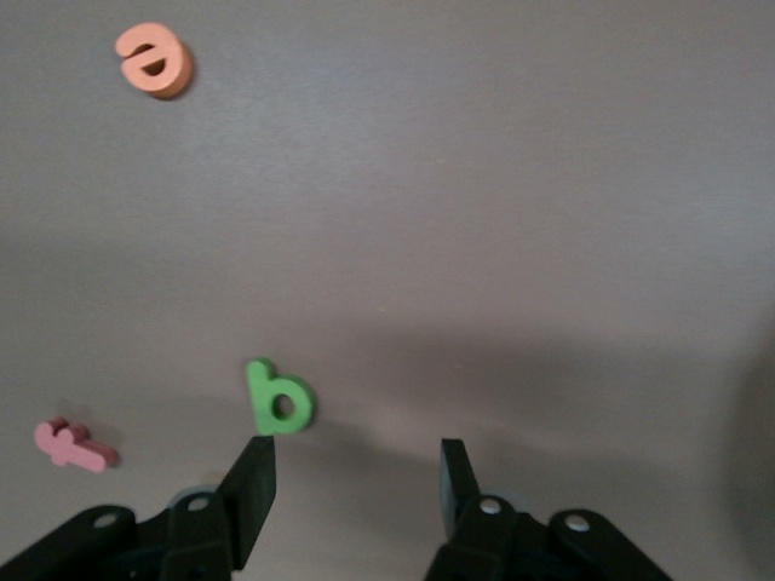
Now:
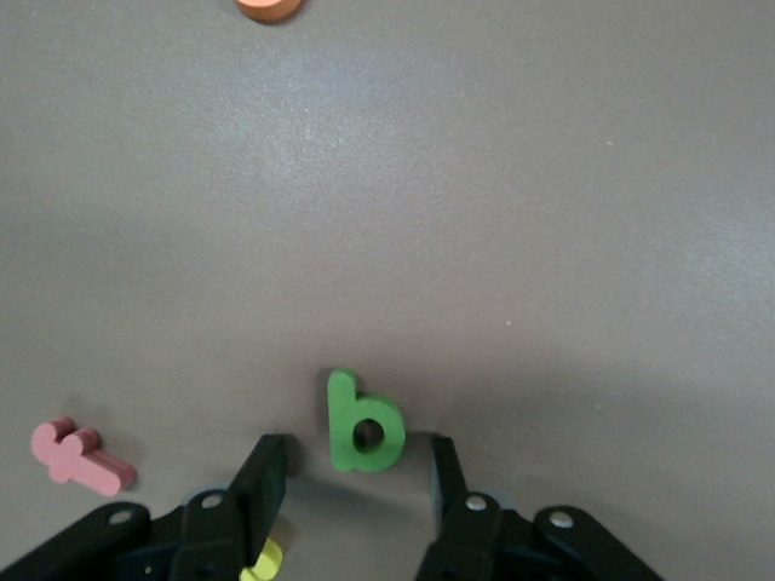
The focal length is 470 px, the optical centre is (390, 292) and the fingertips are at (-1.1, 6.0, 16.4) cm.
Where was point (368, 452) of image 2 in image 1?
[285, 419]
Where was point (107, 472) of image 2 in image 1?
[95, 455]
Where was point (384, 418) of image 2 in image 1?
[293, 392]
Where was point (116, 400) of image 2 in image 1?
[95, 400]
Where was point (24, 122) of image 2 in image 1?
out of view
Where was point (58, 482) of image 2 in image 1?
[59, 465]
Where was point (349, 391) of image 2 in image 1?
[263, 374]
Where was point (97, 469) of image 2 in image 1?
[87, 453]
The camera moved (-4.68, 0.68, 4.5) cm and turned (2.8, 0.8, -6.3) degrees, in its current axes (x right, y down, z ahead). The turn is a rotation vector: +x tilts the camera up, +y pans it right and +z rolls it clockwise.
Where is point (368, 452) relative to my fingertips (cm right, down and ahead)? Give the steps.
In image 1: (285, 419)
Lens distortion: small
Without the rotation = (285, 419) rotated by (-2.8, -0.8, 6.3) degrees = (262, 431)
Shift in x = 262 - 368 = -106 px
Pixels from centre = 262 - 390 = -128 px
Depth = (focal length * move right - pixels from centre * move ahead) / shift = (470 * (-4.68) - (-128) * 4.5) / (-106) = (-2199.6 - (-576)) / (-106) = -1623.6 / (-106) = 15.3 cm
Right of the camera = (x - centre x) * depth / focal length = (368 - 390) * 15.3 / 470 = -0.7 cm
Down from the camera = (y - centre y) * depth / focal length = (452 - 292) * 15.3 / 470 = 5.2 cm
From the fingertips = (right, down, depth) - fingertips = (-0.7, 5.2, 15.3) - (-1.1, 6.0, 16.4) = (0.4, -0.8, -1.1) cm
Between the fingers? yes
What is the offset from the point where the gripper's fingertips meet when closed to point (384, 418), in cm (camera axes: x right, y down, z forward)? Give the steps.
In image 1: (293, 392)
Lens distortion: small
Without the rotation = (293, 392) rotated by (-2.8, -0.8, 6.3) degrees = (273, 405)
Shift in x = 273 - 384 = -111 px
Pixels from centre = 273 - 390 = -117 px
Depth = (focal length * move right - pixels from centre * move ahead) / shift = (470 * (-4.68) - (-117) * 4.5) / (-111) = (-2199.6 - (-526.5)) / (-111) = -1673.1 / (-111) = 15.1 cm
Right of the camera = (x - centre x) * depth / focal length = (384 - 390) * 15.1 / 470 = -0.2 cm
Down from the camera = (y - centre y) * depth / focal length = (418 - 292) * 15.1 / 470 = 4.0 cm
From the fingertips = (right, down, depth) - fingertips = (-0.2, 4.0, 15.1) - (-1.1, 6.0, 16.4) = (0.9, -2.0, -1.3) cm
Between the fingers? no
